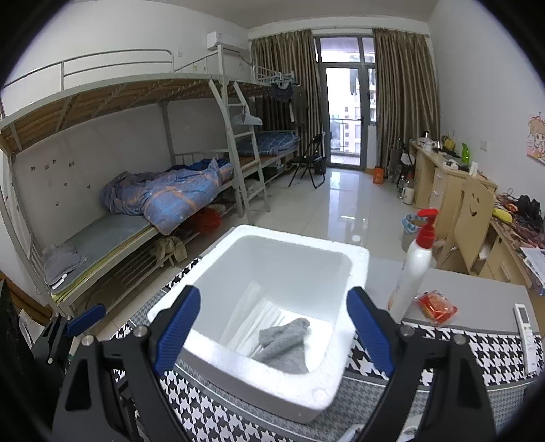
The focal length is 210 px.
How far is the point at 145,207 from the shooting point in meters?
1.225

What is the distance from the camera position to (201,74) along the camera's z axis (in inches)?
49.69

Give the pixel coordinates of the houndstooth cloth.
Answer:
(204, 408)

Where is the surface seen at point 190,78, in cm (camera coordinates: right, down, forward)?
(-63.9, -120.2, 120.7)

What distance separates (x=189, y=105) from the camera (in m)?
2.285

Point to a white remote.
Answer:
[528,332]

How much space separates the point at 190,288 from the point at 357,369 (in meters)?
0.270

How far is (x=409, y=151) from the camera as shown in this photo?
2.578m

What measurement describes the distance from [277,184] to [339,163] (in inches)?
54.89

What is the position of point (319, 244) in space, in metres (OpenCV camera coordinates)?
(0.053, 0.014, 0.232)

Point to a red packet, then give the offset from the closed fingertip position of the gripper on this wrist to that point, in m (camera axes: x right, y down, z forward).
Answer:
(438, 306), offset (0.294, 0.096, 0.139)

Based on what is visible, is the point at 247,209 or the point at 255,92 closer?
the point at 247,209

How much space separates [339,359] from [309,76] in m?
3.894

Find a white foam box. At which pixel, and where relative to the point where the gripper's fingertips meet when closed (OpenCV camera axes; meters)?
(354, 265), offset (0.082, -0.003, 0.069)

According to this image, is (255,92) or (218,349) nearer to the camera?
(218,349)

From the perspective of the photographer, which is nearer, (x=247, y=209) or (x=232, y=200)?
(x=247, y=209)

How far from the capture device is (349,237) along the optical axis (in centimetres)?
178.3

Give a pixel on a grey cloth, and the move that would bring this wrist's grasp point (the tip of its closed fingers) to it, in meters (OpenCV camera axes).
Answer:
[286, 345], offset (0.017, 0.110, 0.111)

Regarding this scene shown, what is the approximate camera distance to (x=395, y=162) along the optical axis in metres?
2.608

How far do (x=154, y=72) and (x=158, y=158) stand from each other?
111.3 cm

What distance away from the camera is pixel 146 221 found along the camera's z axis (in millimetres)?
1283

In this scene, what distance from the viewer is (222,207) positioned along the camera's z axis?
2166 millimetres
